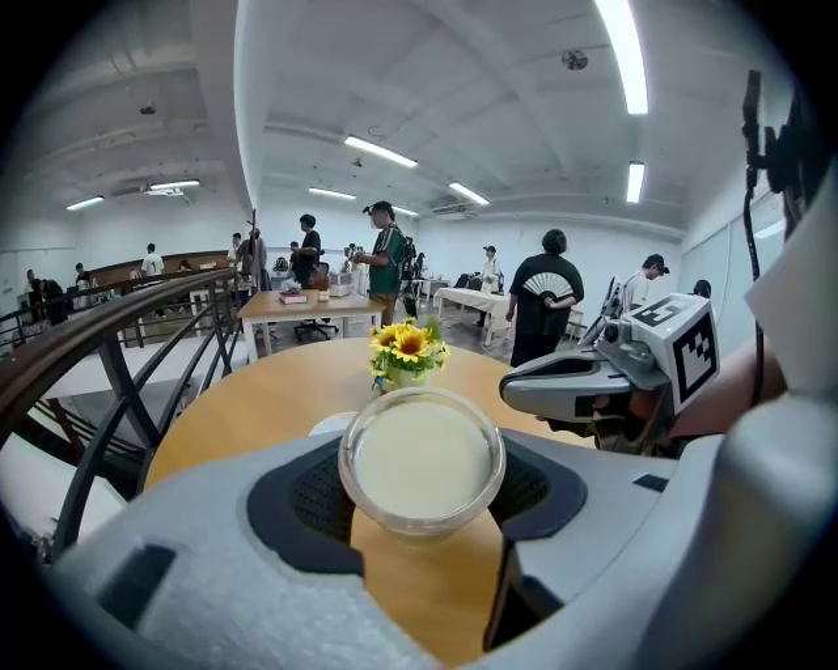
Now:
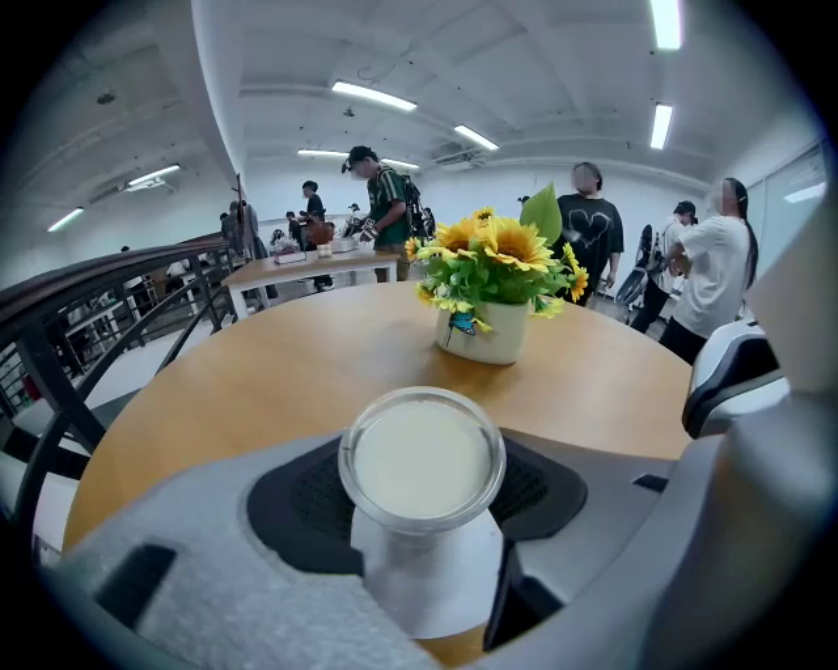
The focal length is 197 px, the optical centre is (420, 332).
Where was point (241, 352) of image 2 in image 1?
[272, 380]
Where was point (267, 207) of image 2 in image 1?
[273, 234]
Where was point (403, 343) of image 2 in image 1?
[363, 384]
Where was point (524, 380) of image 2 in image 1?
hidden
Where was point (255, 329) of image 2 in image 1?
[278, 365]
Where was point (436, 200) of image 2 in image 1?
[431, 246]
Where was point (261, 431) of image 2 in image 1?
[291, 418]
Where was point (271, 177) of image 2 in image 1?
[281, 206]
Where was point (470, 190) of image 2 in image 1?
[462, 239]
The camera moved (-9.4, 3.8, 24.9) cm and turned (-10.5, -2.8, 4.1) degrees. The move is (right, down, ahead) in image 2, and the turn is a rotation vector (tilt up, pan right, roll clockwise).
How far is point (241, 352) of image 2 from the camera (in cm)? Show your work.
Match in image 1: (272, 380)
Lens distortion: too large to triangulate
Depth by eye ≈ 24.0 cm
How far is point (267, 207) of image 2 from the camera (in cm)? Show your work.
Match in image 1: (273, 234)
Lens distortion: too large to triangulate
Depth by eye ≈ 396.9 cm
